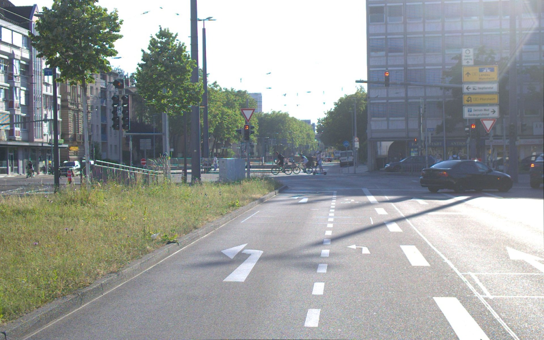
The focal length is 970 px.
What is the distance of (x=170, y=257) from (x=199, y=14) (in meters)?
26.8

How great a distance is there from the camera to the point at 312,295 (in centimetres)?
1076

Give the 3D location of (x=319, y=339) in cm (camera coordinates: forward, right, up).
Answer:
(812, 41, -144)

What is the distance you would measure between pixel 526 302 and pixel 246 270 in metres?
3.98

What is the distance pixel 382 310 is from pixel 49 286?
3352 millimetres

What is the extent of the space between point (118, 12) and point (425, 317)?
48.2 feet

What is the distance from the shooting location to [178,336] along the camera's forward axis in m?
8.12

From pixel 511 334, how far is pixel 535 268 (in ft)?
16.8

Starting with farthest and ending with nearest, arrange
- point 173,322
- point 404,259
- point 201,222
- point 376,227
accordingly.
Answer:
1. point 376,227
2. point 201,222
3. point 404,259
4. point 173,322

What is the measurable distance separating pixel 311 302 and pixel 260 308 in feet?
2.19

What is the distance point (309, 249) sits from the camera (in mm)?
15717

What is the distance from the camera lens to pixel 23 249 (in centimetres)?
1335

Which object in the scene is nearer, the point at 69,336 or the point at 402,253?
the point at 69,336

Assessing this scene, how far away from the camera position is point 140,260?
1294 centimetres

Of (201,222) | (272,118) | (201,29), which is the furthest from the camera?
(272,118)

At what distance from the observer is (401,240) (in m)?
17.5

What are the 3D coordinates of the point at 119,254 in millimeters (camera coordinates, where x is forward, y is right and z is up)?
(12678, -1964, -1134)

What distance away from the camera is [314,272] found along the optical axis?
12740mm

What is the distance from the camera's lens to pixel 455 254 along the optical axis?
599 inches

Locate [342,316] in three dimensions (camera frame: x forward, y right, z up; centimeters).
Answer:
(928, 69, -143)

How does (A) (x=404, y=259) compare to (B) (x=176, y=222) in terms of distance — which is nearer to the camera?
(A) (x=404, y=259)

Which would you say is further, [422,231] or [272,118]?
[272,118]

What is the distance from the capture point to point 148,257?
44.1ft
